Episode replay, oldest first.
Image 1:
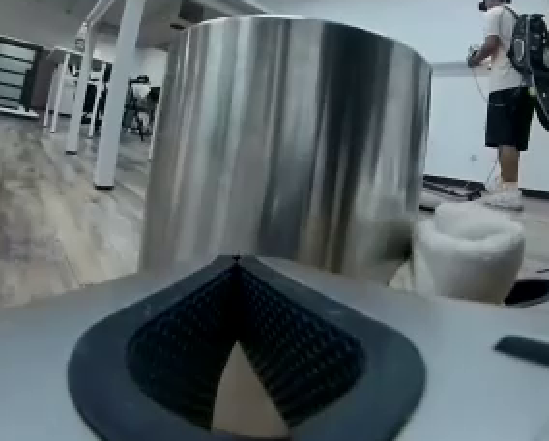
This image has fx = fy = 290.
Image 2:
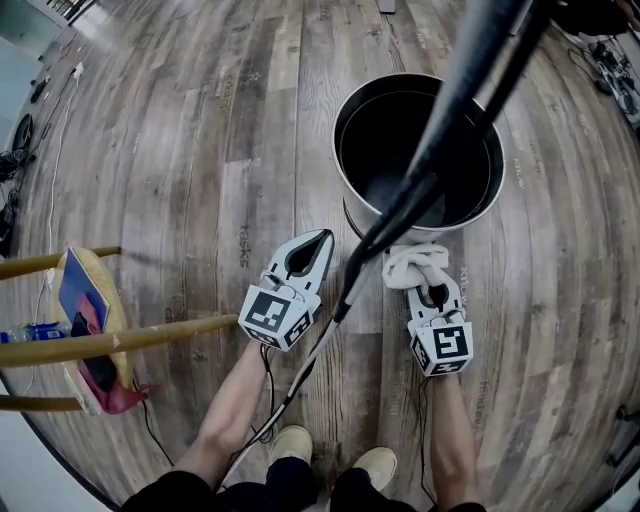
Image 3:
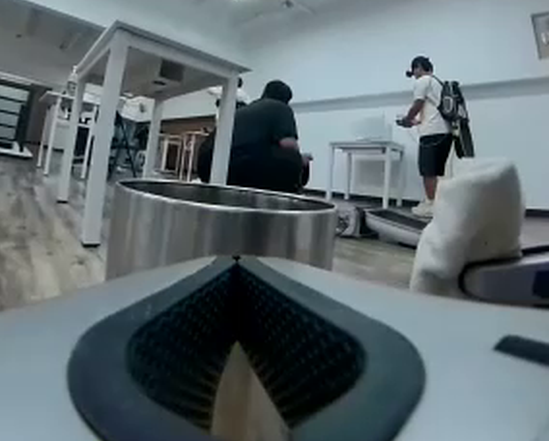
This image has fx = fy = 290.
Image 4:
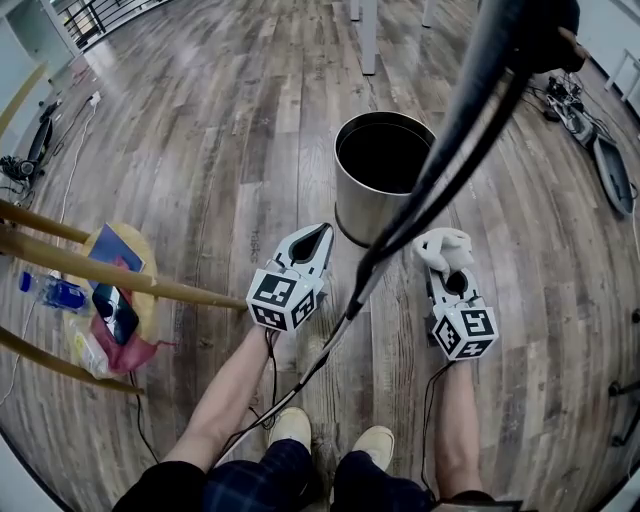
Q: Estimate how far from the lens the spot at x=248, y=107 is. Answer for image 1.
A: 15.1 cm
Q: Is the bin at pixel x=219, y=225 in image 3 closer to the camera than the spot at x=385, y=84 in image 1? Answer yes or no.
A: no
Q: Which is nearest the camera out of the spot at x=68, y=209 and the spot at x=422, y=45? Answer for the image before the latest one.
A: the spot at x=68, y=209
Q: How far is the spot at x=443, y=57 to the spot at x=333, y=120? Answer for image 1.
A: 400.7 cm
